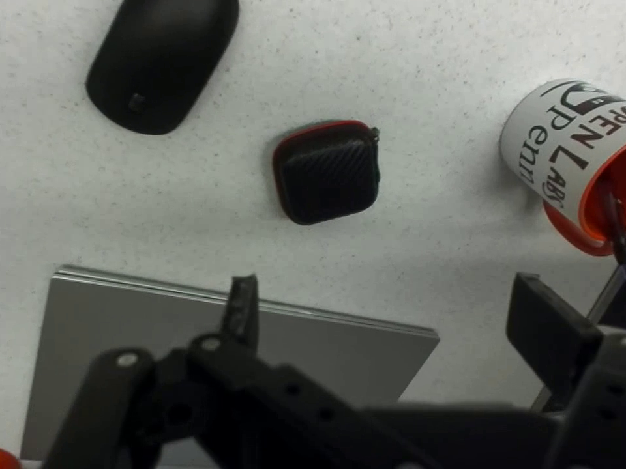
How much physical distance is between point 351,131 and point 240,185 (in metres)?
0.09

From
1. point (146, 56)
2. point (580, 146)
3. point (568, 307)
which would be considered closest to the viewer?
point (568, 307)

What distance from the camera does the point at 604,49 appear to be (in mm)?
365

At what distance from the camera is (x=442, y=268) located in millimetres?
459

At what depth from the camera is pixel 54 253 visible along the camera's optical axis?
1.182 feet

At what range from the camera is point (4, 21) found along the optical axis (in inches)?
10.63

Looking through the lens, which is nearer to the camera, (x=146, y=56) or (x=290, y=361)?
(x=146, y=56)

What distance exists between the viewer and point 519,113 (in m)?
0.37

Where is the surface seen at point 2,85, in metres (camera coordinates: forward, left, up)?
(0.288, 0.192, 0.093)

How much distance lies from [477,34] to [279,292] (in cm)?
25.8

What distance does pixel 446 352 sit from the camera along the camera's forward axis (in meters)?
0.53

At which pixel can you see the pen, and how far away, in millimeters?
(618, 225), 330 millimeters

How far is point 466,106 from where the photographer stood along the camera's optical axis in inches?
14.46

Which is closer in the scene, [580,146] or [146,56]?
[146,56]

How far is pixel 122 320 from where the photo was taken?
0.40 m

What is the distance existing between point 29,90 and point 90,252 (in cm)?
12.8

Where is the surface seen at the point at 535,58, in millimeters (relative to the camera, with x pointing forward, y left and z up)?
(357, -161, 128)

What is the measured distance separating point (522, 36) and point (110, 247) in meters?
0.34
